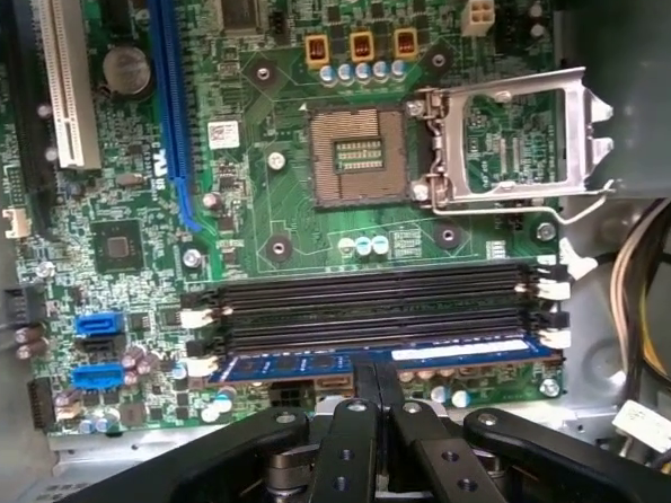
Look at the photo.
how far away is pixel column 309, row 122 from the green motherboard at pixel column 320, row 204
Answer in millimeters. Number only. 35
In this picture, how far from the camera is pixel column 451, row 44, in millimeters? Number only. 187
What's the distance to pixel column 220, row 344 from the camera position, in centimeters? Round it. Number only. 19
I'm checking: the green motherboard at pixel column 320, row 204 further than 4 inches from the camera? yep
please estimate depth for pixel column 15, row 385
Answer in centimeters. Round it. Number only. 20
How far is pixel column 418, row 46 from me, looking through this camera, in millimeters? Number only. 187
